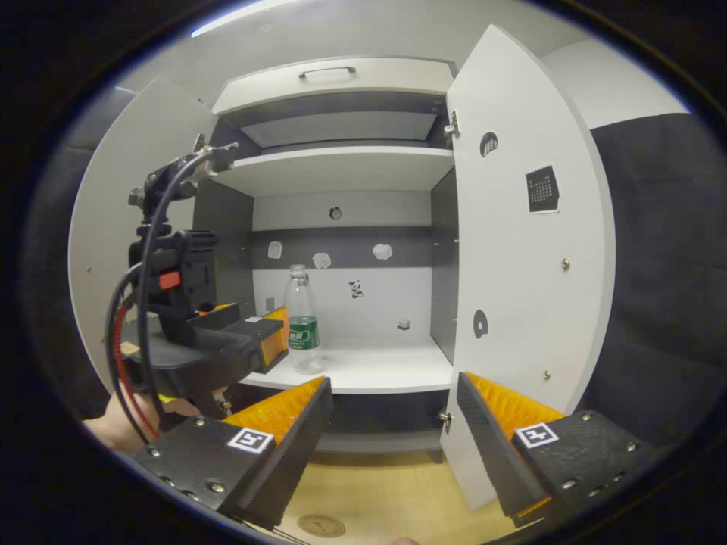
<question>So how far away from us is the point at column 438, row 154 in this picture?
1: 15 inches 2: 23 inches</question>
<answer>1: 15 inches</answer>
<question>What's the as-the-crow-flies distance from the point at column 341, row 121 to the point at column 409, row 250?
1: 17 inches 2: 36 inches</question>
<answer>1: 17 inches</answer>
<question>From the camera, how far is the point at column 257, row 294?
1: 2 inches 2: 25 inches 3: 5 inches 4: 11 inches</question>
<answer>2: 25 inches</answer>
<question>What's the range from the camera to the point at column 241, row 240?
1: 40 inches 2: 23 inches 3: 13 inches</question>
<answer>2: 23 inches</answer>
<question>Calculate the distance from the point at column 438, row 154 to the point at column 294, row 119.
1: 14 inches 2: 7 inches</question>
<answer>1: 14 inches</answer>
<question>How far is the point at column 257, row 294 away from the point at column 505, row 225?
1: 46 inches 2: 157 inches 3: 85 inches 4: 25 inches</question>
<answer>4: 25 inches</answer>
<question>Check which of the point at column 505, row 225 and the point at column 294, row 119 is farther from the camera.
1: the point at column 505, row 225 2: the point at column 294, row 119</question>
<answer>2: the point at column 294, row 119</answer>
